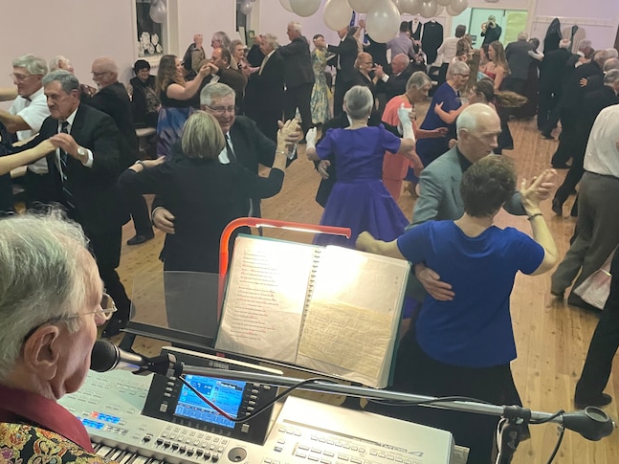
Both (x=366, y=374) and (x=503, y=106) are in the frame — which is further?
(x=503, y=106)

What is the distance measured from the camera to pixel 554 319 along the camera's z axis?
13.6 ft

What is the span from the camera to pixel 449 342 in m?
2.17

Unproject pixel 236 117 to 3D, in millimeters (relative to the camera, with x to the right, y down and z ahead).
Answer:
(-455, -719, 3653)

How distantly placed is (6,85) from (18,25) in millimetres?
683

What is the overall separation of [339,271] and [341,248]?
8cm

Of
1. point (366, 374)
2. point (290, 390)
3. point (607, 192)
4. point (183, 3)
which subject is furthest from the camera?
point (183, 3)

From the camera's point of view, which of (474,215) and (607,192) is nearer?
(474,215)

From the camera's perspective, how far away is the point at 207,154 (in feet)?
9.00

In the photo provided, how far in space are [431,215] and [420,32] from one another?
12.3 metres

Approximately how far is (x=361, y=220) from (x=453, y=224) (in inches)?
62.1

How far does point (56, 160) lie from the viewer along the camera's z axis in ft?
11.4

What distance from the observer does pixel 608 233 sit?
4.06 m

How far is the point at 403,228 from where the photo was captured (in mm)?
3726

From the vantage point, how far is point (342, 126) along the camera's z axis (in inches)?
164

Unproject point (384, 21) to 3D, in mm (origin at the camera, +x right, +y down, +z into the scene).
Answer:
(662, -1870, 5200)

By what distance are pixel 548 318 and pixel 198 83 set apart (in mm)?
3270

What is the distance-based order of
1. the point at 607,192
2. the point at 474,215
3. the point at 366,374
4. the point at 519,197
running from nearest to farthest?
the point at 366,374, the point at 474,215, the point at 519,197, the point at 607,192

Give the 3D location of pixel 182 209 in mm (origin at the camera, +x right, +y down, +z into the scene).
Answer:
(-616, -111, 2821)

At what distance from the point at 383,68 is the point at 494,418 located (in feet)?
26.1

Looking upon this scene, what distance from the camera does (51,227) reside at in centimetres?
106

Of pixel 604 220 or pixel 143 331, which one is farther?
pixel 604 220

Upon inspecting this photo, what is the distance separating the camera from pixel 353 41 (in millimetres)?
7883
